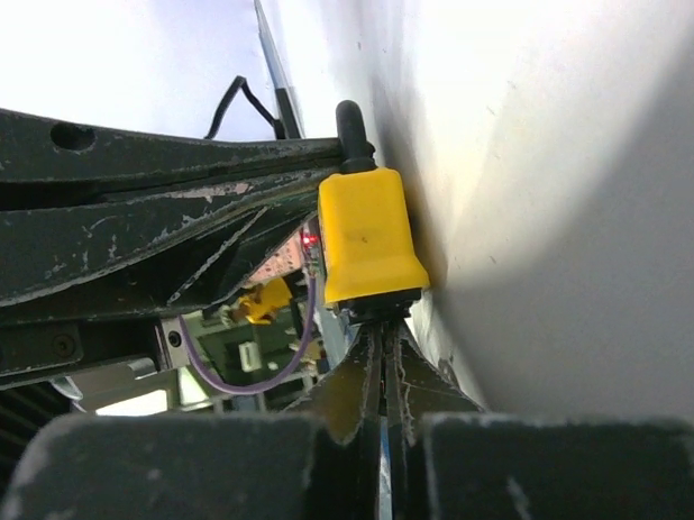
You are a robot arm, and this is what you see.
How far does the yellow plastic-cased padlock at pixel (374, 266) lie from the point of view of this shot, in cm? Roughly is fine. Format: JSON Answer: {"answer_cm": 13}
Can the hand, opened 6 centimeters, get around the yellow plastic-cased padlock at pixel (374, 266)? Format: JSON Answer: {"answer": true}
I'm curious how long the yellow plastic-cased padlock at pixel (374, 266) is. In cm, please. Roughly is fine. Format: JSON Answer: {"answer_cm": 4}
